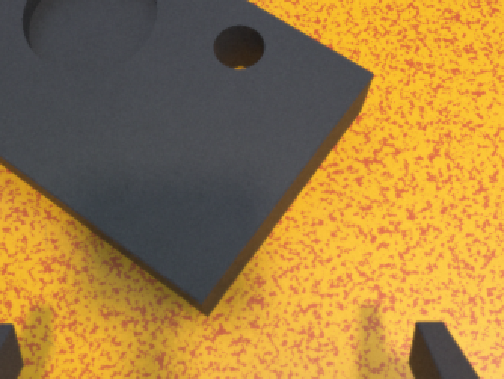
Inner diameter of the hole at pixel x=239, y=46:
0.015 m
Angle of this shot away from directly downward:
22°
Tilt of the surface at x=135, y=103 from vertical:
90°
